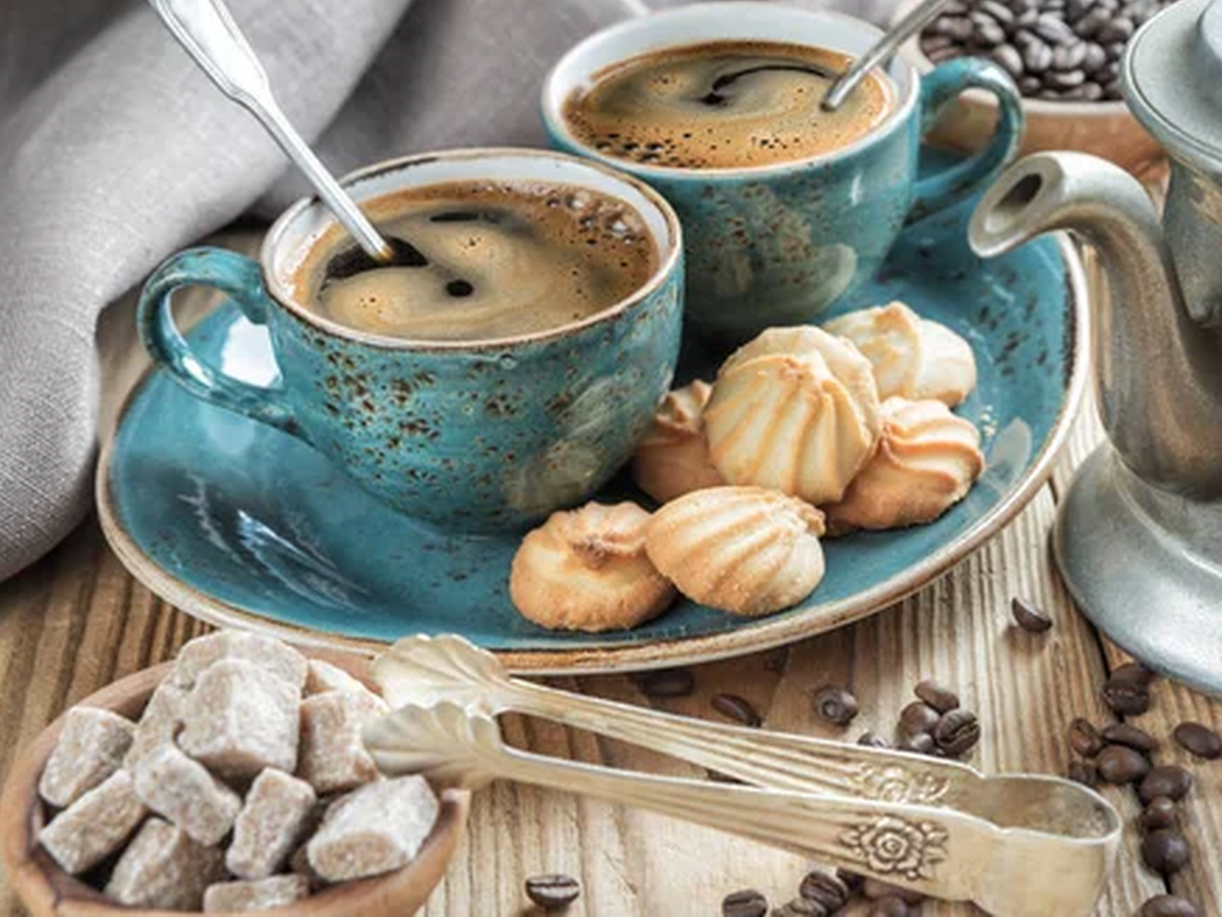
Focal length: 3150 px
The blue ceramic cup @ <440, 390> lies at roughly 59.5 cm from the camera.
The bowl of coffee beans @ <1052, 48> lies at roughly 78.3 cm from the camera.
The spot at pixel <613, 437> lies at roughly 62.1 cm from the camera.
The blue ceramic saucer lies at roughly 62.4 cm from the camera.
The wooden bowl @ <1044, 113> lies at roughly 75.5 cm from the camera.
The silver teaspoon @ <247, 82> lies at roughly 64.2 cm from the camera.
